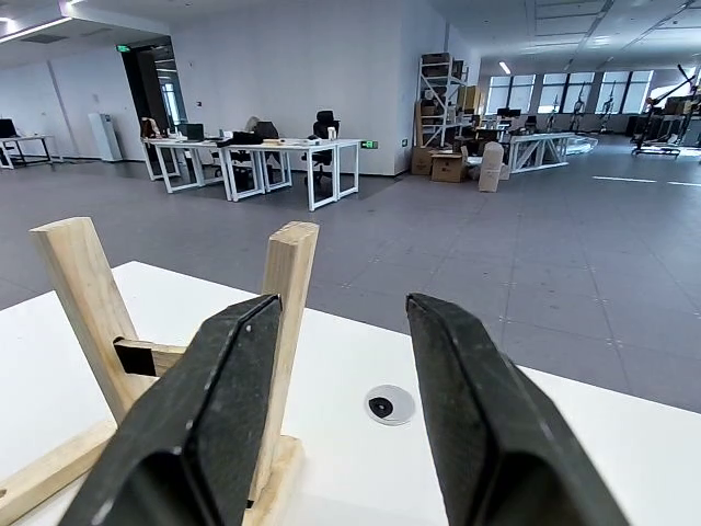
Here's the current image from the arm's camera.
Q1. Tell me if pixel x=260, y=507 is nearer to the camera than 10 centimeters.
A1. No

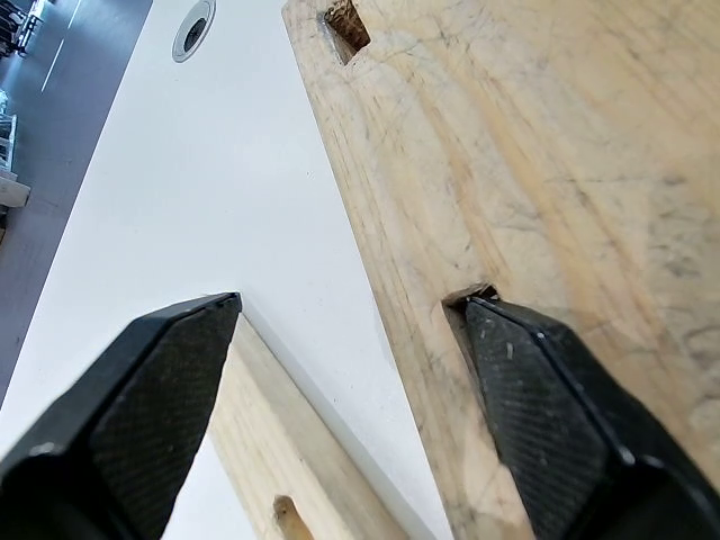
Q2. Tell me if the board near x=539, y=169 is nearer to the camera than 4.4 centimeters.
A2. No

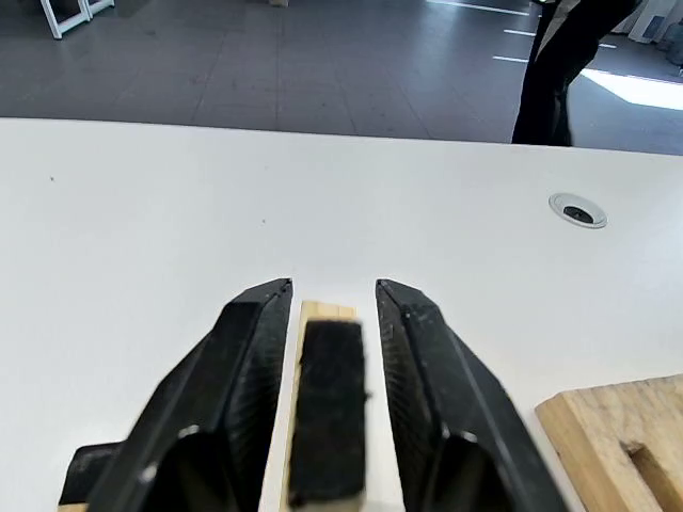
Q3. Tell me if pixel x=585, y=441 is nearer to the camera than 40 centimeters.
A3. Yes

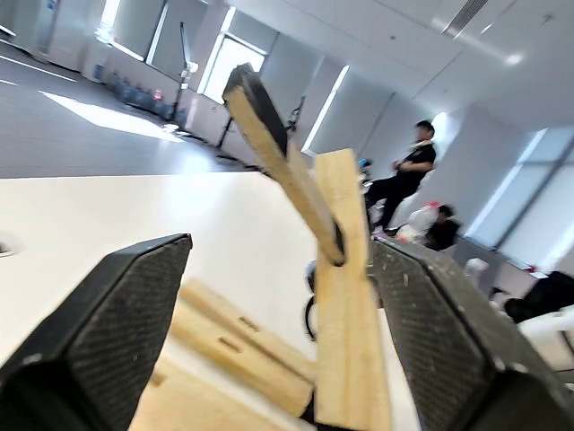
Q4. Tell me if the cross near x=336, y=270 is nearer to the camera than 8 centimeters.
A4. No

